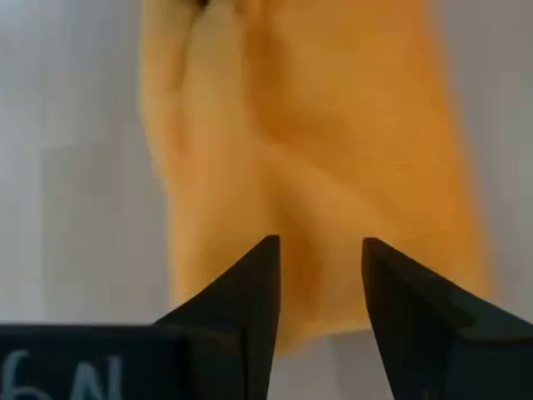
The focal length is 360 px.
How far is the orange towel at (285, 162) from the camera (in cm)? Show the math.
Physical size ≈ 12.6 cm
Opposite edges: (164, 182), (455, 135)
Size in the image = √((455 − 164)² + (182 − 135)²) = 295 px
Depth = focal length × physical size ÷ size in the image = 360 × 12.6 ÷ 295 = 15.4 cm
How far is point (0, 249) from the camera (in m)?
0.186
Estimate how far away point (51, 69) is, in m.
0.195
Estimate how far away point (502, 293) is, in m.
0.139
